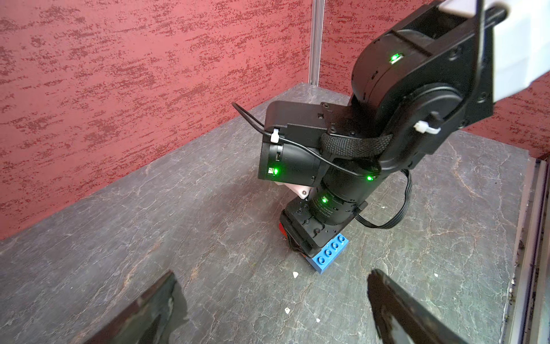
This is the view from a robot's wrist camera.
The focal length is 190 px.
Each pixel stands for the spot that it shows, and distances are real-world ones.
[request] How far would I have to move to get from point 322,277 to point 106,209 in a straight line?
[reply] 47.4 cm
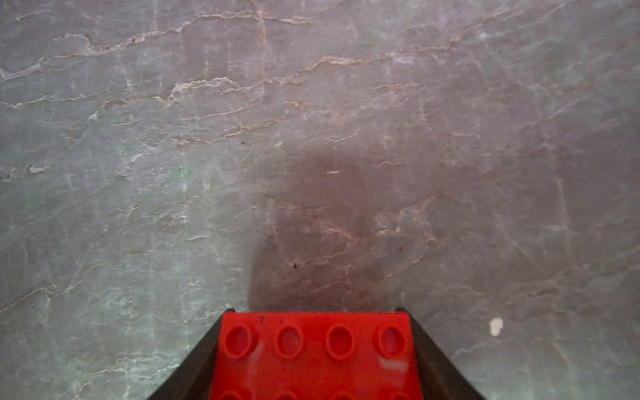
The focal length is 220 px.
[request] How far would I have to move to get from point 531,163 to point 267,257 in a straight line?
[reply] 13.5 cm
